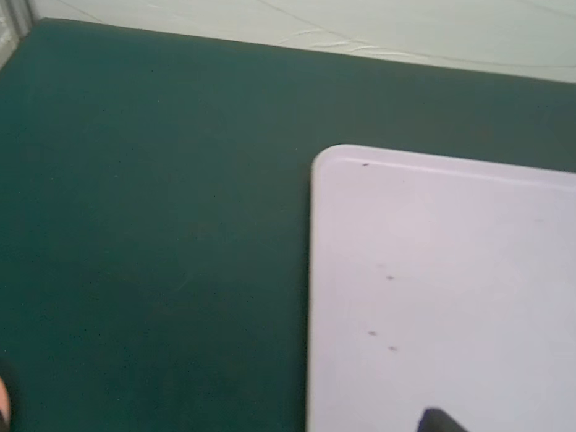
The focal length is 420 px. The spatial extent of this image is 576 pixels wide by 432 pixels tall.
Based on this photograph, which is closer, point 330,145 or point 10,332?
point 10,332

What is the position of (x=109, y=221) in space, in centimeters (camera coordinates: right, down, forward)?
(-14.3, 0.4, 31.0)

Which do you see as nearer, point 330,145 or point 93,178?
point 93,178

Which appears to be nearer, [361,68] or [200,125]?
[200,125]

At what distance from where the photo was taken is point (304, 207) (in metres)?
0.351

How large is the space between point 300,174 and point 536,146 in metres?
0.231

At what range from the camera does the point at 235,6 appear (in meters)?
0.446

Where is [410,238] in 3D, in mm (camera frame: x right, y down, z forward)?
(90, 16, 347)

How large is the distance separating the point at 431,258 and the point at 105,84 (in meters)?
0.341

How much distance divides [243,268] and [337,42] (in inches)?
11.55

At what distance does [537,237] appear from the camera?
37.0cm

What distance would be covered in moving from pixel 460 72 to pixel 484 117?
0.076 meters

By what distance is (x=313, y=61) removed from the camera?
1.572ft

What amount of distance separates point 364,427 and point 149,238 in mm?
187

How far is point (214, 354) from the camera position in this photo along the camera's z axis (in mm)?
267

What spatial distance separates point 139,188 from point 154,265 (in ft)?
0.242

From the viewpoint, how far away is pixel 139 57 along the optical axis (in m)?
0.442

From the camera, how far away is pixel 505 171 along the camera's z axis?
0.403 meters

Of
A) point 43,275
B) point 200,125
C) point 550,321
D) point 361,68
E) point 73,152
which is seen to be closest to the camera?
point 43,275

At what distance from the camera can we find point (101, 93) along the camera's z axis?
398mm

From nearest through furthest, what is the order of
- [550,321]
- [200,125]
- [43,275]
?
[43,275], [550,321], [200,125]

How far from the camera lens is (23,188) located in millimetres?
315

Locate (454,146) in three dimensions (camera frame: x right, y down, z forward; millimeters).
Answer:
(149, -62, 425)
